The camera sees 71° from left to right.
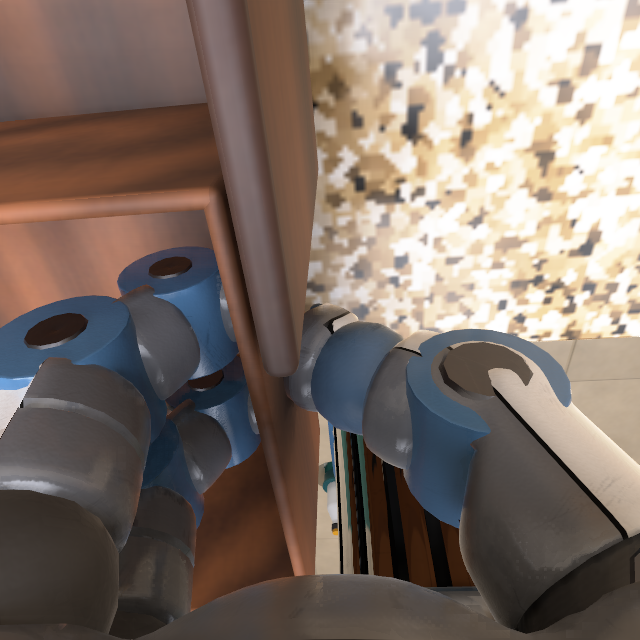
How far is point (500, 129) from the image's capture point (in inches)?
4.94

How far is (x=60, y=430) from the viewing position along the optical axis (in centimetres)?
5.6

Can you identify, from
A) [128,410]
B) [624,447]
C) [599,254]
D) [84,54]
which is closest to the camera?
[128,410]

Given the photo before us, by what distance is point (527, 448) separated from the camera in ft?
0.202

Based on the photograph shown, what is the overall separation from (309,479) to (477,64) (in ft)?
0.405

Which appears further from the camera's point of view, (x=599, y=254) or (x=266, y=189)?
(x=599, y=254)

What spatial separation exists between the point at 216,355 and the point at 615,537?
0.072 metres

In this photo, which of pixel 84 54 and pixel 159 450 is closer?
pixel 159 450

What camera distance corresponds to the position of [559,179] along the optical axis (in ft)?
0.436

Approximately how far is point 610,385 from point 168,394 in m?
1.652

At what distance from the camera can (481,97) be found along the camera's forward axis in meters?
0.121

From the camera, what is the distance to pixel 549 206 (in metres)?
0.138

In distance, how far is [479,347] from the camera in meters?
0.079

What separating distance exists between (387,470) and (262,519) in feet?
1.619

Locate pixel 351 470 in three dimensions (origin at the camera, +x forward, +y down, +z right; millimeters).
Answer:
(611, 205, 43)

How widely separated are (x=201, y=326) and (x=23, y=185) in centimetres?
3.7

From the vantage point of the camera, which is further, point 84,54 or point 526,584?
point 84,54

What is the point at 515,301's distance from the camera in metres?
0.158

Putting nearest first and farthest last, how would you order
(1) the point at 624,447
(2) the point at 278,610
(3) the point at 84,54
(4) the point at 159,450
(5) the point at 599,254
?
(2) the point at 278,610 < (4) the point at 159,450 < (3) the point at 84,54 < (5) the point at 599,254 < (1) the point at 624,447

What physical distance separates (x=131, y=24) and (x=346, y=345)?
0.311 ft

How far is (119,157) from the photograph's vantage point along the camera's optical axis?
7.3 centimetres

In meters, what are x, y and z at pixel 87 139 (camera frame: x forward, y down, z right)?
(0.087, -0.035, -0.045)

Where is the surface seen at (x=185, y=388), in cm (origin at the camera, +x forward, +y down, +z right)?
(10.6, 1.6, -3.2)
